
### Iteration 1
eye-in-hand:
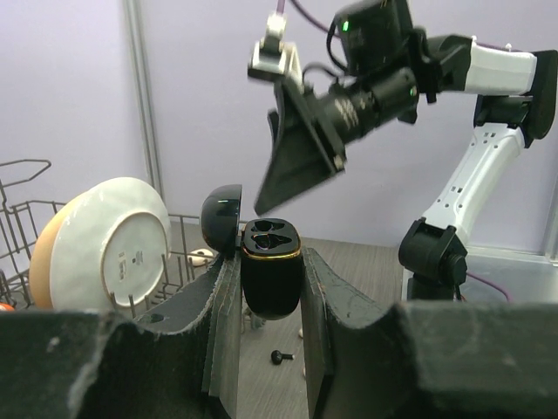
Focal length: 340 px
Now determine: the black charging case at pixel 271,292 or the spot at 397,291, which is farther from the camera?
Probably the spot at 397,291.
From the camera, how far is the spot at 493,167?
The camera is 49.5 centimetres from the spot at 493,167.
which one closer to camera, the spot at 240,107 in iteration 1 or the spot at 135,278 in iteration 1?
The spot at 135,278 in iteration 1 is nearer.

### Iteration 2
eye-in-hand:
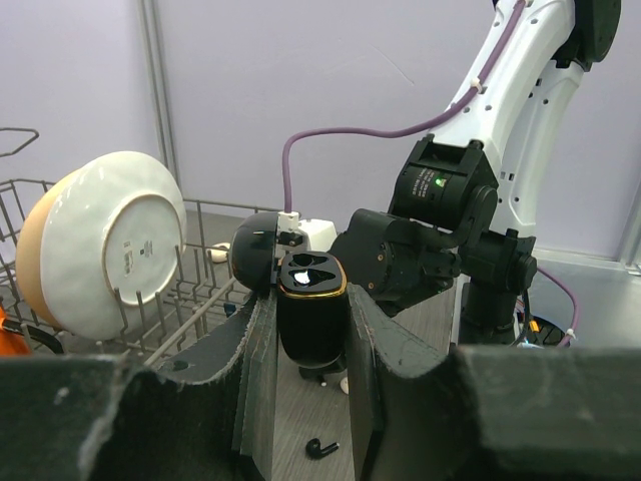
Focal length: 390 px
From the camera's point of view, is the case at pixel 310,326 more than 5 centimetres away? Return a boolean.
true
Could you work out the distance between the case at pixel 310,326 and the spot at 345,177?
Close to 73.8 centimetres.
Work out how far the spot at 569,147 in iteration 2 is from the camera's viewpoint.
70.4 centimetres, roughly.
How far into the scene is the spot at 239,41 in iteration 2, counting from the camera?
Estimated at 81.8 centimetres.
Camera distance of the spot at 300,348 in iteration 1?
The camera is 48.7 centimetres from the spot at 300,348 in iteration 1.
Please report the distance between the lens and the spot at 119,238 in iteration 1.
The spot at 119,238 in iteration 1 sits about 42.4 centimetres away.
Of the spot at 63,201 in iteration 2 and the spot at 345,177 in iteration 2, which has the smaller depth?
That would be the spot at 63,201 in iteration 2.
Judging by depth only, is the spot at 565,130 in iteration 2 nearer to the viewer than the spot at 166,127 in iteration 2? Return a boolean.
true
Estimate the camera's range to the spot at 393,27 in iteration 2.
Around 71.5 centimetres.
